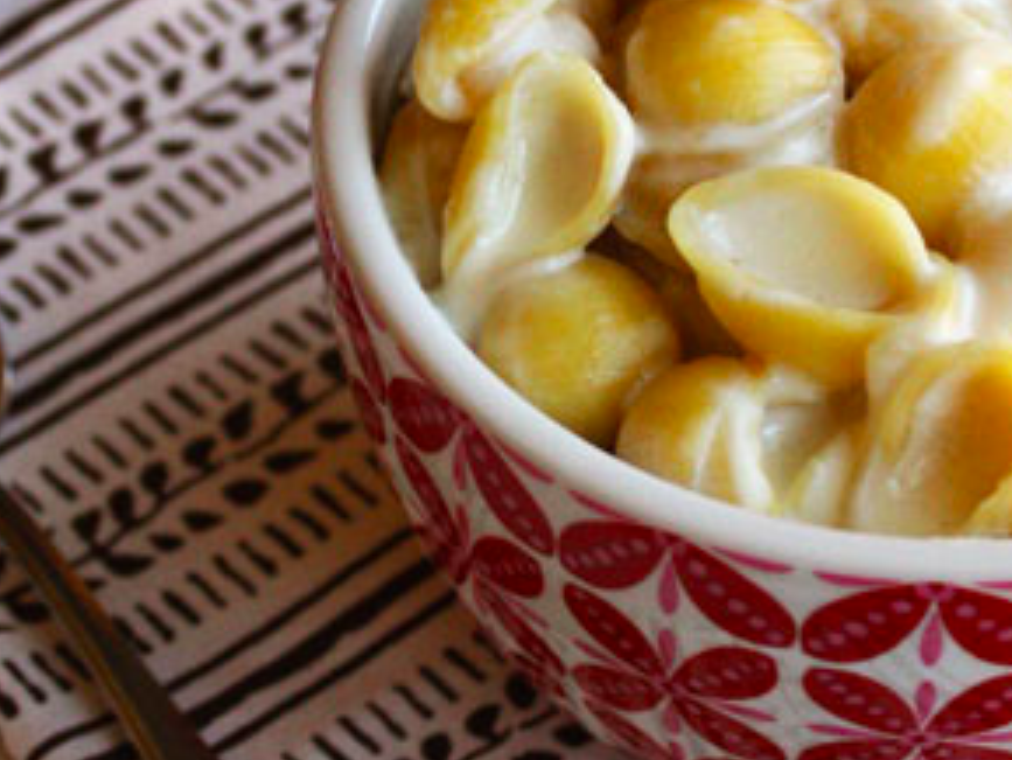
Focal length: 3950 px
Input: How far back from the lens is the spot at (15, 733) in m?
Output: Its depth is about 0.503m.
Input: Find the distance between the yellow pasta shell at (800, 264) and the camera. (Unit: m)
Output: Close to 0.444m.
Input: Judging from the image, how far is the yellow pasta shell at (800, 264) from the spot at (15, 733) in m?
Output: Estimated: 0.127m.
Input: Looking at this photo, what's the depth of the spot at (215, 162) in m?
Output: The depth is 0.583m.
